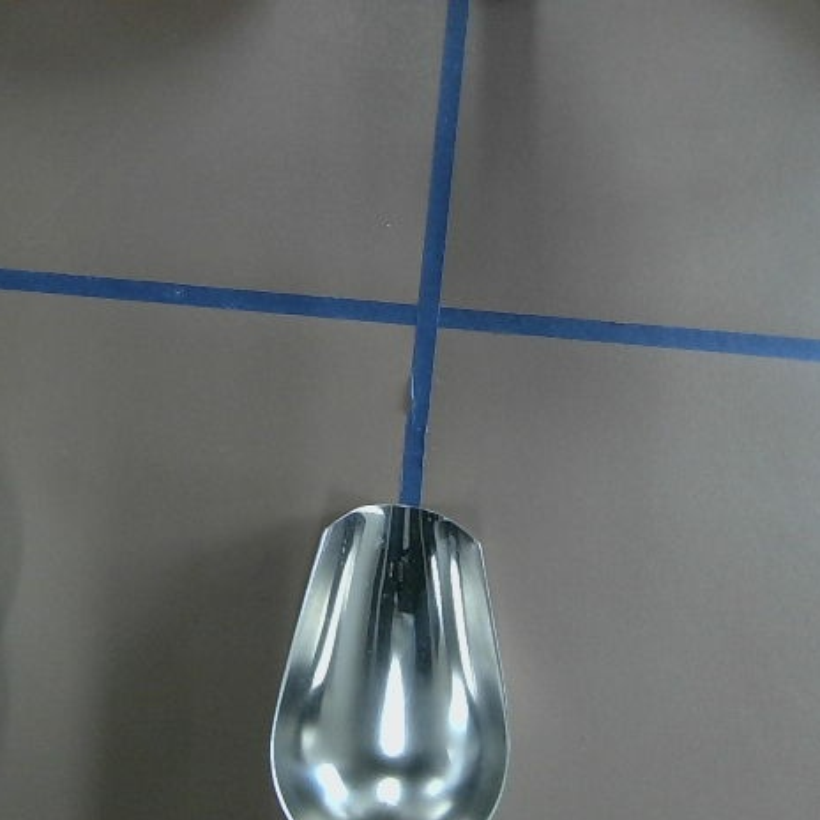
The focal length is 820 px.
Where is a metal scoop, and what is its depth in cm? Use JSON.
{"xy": [389, 741], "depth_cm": 34.6}
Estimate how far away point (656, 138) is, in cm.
38.7
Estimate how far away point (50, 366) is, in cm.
38.8
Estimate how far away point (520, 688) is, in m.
0.377
